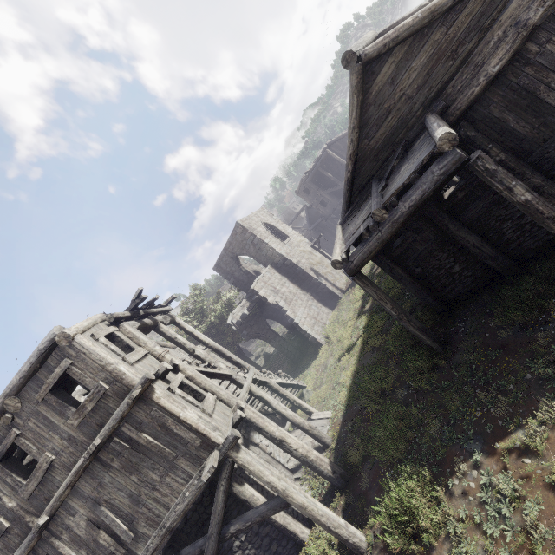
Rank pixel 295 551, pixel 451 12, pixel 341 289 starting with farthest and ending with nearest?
pixel 341 289 → pixel 295 551 → pixel 451 12

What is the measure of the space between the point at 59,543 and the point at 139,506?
7.59 feet

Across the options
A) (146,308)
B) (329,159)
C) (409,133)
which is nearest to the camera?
(409,133)

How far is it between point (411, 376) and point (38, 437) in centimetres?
1146

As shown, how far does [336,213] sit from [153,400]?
126 feet

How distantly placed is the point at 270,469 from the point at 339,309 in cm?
1669

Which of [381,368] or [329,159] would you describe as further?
[329,159]

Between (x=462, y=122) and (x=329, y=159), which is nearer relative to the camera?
(x=462, y=122)

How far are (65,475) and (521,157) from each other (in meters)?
15.2

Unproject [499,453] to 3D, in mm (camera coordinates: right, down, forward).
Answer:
(4719, 3758, 5910)

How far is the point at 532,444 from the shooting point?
5.41 metres

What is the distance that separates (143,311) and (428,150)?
11.5 meters

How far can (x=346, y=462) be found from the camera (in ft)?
32.8

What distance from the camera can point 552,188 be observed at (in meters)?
7.36

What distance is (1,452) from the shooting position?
7.59 metres

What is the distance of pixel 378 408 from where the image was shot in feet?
34.9

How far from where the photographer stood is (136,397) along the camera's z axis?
7.59 m

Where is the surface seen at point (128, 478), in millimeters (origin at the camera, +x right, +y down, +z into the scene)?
(-4047, 5463, 7551)

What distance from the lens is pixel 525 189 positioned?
6.15 metres

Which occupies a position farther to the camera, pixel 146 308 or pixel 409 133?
pixel 146 308

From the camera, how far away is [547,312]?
701 cm

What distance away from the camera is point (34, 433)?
7.68 m

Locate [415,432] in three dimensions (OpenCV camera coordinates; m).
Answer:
(4.04, 4.52, 8.10)
